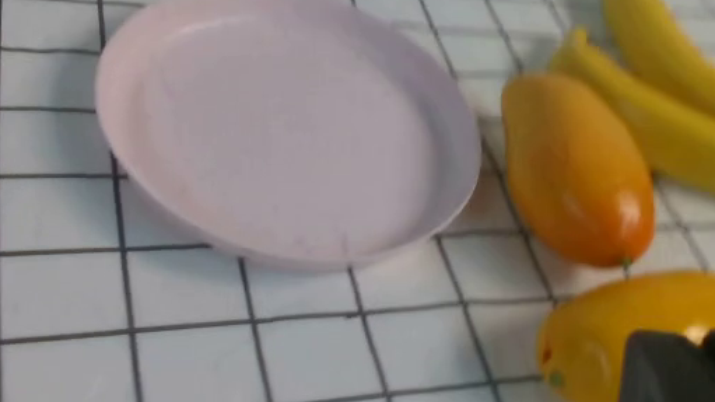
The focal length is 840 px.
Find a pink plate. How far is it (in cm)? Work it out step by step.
Pixel: (283, 119)
Edge pixels: (94, 89), (479, 166)
Apparent size = √((479 - 94)² + (166 - 89)²) = 393 px
Actual size ≈ 17.6 cm
Distance = focal length · actual size / apparent size = 840 · 17.6 / 393 = 37.6 cm
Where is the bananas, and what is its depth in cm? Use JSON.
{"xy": [682, 135], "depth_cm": 43.3}
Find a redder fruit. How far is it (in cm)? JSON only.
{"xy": [577, 167], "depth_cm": 36.5}
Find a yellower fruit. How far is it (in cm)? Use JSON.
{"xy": [654, 321], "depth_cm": 31.8}
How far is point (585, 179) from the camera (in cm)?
36.1
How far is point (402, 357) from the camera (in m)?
0.344
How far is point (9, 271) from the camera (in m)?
0.324
